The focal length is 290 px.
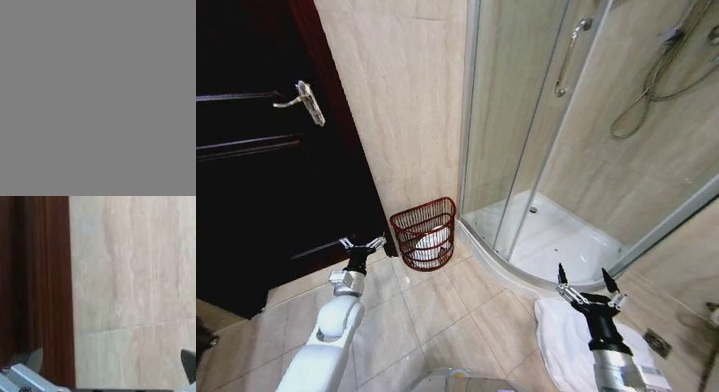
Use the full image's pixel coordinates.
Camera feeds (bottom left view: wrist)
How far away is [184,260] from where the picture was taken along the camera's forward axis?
2.152 ft

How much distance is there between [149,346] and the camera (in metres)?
0.617

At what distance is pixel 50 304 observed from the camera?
516 millimetres

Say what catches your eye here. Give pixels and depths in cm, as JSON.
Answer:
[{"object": "marble wall", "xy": [157, 220], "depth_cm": 62.6}]

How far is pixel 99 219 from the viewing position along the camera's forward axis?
570 millimetres

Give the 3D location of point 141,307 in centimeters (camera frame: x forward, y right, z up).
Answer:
(60.9, 9.0, -1.9)

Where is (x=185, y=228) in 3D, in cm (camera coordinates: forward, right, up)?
(65.8, 20.0, 11.3)

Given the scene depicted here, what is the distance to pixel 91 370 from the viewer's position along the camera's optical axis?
563 mm

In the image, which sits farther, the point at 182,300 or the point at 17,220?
the point at 182,300

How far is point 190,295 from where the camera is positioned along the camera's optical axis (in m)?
0.661

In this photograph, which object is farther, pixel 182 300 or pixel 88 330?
pixel 182 300

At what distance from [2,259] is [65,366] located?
0.213 metres

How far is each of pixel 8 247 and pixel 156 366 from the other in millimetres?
359

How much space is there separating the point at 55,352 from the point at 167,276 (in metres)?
0.277

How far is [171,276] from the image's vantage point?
25.20 inches

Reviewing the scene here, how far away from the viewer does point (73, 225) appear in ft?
1.799

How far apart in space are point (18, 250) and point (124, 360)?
0.874ft
